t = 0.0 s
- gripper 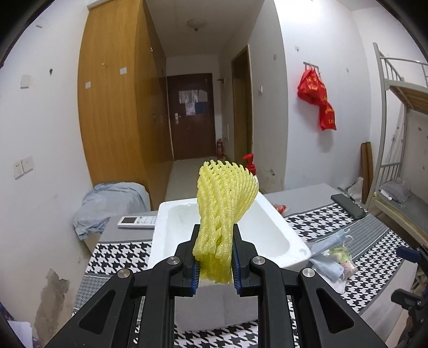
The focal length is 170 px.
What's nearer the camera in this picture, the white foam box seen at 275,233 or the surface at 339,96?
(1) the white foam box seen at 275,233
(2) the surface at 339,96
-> (1) the white foam box seen at 275,233
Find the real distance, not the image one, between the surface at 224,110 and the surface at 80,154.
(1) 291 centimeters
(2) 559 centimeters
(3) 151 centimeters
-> (1) 291 centimeters
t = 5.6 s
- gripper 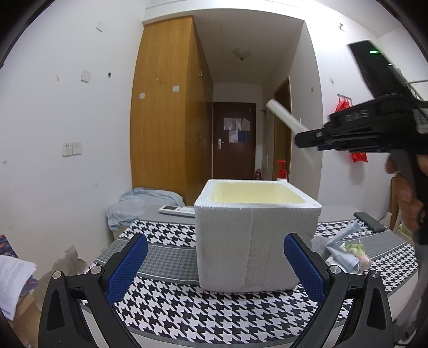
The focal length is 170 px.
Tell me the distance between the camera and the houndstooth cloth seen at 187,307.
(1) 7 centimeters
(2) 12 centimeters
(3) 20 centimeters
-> (3) 20 centimeters
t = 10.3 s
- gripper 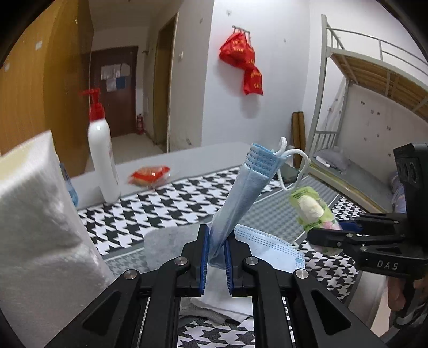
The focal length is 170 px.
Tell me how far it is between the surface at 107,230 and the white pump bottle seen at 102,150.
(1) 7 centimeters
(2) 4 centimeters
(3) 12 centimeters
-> (3) 12 centimeters
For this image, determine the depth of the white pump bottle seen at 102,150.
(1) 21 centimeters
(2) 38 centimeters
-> (1) 21 centimeters
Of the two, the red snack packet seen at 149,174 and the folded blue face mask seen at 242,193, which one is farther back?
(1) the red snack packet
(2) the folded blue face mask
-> (1) the red snack packet
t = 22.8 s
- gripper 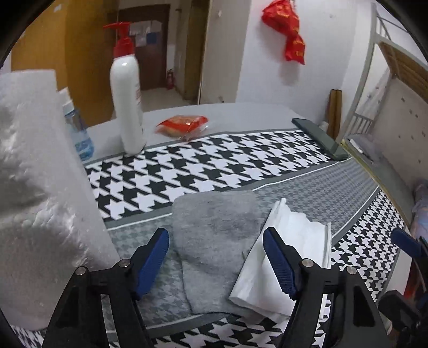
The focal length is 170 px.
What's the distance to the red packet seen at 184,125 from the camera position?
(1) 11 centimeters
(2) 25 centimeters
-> (2) 25 centimeters
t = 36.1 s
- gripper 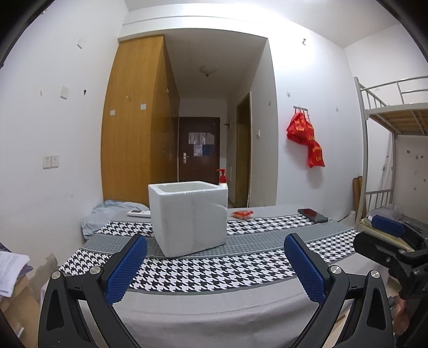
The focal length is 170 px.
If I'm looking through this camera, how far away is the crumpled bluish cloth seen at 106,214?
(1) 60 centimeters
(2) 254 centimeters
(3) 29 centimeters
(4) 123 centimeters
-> (4) 123 centimeters
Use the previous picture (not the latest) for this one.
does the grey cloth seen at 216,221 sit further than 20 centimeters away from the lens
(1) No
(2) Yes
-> (1) No
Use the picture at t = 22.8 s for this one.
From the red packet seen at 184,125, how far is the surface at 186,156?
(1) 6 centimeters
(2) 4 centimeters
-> (1) 6 centimeters
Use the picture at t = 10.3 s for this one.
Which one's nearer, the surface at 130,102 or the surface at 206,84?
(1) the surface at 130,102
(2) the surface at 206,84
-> (2) the surface at 206,84
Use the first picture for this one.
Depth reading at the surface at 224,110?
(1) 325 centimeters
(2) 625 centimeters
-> (1) 325 centimeters
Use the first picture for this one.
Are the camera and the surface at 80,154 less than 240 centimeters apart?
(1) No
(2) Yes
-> (2) Yes
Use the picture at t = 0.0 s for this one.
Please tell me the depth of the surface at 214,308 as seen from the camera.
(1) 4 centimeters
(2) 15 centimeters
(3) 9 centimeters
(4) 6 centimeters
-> (2) 15 centimeters
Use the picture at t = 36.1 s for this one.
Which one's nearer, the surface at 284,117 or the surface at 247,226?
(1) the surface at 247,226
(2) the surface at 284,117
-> (1) the surface at 247,226
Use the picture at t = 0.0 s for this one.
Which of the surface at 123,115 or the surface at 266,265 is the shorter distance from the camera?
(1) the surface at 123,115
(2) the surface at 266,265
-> (2) the surface at 266,265
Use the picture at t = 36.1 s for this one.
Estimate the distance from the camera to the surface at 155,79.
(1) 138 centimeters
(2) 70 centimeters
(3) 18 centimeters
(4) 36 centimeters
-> (1) 138 centimeters
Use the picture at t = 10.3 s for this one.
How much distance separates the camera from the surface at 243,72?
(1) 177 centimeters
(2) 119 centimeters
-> (2) 119 centimeters
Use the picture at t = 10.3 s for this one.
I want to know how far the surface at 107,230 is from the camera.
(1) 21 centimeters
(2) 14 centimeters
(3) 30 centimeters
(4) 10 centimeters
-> (1) 21 centimeters
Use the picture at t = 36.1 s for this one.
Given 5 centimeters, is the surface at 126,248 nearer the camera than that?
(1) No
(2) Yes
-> (1) No
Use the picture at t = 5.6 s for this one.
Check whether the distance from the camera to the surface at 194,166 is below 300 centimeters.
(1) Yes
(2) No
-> (1) Yes
